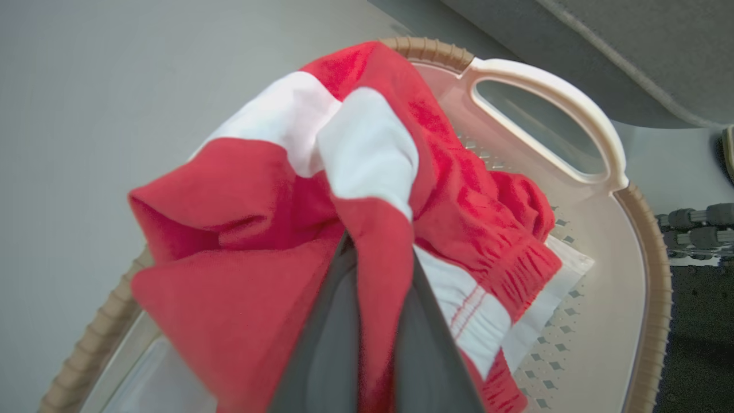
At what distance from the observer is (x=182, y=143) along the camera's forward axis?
0.828 feet

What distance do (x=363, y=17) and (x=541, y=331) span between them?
0.357 m

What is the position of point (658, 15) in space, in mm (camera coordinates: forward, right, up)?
(193, 216, 135)

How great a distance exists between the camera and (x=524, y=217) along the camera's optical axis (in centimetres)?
15.8

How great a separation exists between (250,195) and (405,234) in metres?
0.048

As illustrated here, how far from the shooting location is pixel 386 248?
0.074 metres

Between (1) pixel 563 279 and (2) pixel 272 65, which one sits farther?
(2) pixel 272 65

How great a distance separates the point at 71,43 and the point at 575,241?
46.6 centimetres

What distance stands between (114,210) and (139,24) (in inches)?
7.25

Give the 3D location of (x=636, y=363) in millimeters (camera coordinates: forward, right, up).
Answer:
(147, 151, -94)

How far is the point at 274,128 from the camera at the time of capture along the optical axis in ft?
0.311

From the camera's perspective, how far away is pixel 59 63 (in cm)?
23.8

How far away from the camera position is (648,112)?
0.866 ft

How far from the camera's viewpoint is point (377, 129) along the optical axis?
0.094 meters

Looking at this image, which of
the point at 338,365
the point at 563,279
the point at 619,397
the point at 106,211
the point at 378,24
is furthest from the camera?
the point at 378,24

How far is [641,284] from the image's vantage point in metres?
0.163

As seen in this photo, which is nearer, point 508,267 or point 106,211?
point 508,267

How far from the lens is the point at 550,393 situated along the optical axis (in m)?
0.176

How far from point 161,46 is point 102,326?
0.281 metres

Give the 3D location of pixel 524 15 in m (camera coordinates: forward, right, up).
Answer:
(0.252, 0.146, 0.168)

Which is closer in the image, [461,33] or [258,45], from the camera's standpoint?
[258,45]

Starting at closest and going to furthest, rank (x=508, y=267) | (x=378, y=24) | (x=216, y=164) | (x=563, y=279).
(x=216, y=164) → (x=508, y=267) → (x=563, y=279) → (x=378, y=24)

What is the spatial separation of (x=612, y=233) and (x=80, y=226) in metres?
0.401
